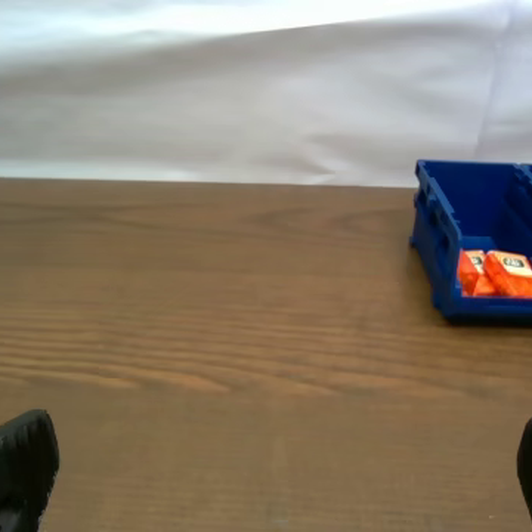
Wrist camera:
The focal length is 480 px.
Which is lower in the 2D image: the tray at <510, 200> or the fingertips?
In the 2D image, the fingertips appear lower than the tray at <510, 200>.
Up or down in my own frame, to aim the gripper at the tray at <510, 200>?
For pointing at the tray at <510, 200>, the required vertical shift in the end effector's frame is down.
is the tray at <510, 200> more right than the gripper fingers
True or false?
true
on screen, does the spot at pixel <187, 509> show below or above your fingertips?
The spot at pixel <187, 509> appears below the fingertips in the 2D image.
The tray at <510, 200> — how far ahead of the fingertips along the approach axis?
379 millimeters more.
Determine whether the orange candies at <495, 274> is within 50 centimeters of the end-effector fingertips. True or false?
true
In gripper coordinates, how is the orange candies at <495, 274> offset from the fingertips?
Shift 157 millimeters to the right, 102 millimeters down and 281 millimeters forward.
